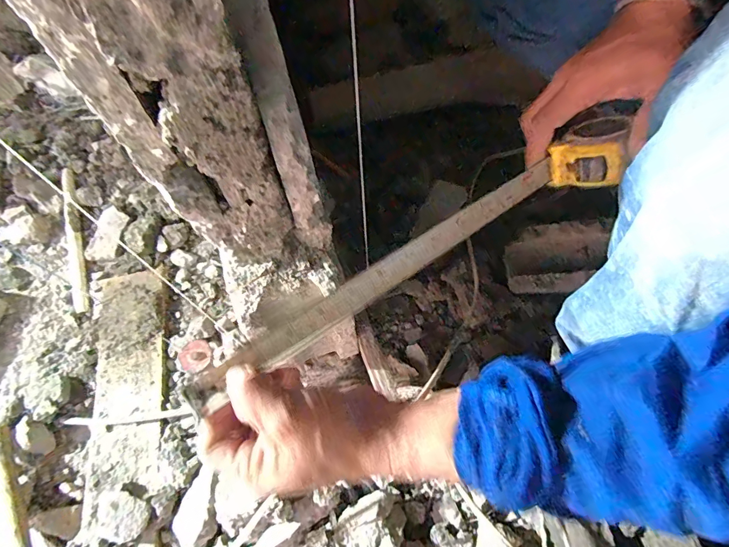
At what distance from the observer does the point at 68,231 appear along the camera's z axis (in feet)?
2.364

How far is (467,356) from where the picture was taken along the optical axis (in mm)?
570

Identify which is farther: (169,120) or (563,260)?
(563,260)

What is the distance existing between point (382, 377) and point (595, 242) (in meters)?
0.336

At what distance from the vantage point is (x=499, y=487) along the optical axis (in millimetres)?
212

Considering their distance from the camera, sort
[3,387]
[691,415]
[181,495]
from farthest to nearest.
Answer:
[3,387]
[181,495]
[691,415]

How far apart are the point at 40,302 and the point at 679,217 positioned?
0.856 m

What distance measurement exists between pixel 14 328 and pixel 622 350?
0.833m

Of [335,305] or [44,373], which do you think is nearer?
[335,305]

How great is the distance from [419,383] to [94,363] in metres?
0.487

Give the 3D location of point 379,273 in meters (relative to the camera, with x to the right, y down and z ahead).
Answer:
(0.011, 0.000, 0.296)

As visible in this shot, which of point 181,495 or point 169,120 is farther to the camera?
point 181,495

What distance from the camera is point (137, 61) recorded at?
0.559 feet

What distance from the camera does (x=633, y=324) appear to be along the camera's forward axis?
0.251 m

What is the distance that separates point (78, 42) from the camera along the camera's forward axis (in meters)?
0.163

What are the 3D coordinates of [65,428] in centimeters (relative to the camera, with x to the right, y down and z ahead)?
(-43.4, 22.5, 60.2)

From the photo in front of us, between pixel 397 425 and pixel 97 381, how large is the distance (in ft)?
1.844

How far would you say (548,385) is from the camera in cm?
21.8

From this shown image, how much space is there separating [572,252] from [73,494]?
74.1 centimetres

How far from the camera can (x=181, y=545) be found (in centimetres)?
51.0

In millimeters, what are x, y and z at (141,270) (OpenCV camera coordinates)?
(-368, -5, 685)

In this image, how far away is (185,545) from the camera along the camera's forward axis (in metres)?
0.505

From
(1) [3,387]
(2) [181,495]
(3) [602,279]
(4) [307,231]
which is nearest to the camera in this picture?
(3) [602,279]
